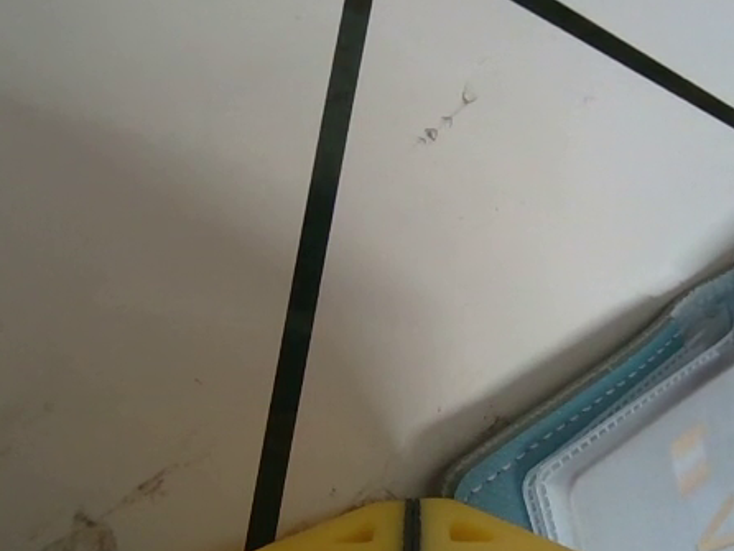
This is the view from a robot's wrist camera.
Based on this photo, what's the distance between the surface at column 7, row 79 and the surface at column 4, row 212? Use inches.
About 0.5 in

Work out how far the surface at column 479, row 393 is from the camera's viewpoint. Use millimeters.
About 99 mm

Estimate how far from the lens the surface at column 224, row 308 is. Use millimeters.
About 78 mm

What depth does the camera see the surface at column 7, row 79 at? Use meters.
About 0.065 m

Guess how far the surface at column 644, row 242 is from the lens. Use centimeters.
About 11.8 cm

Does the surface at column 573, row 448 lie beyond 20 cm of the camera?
No

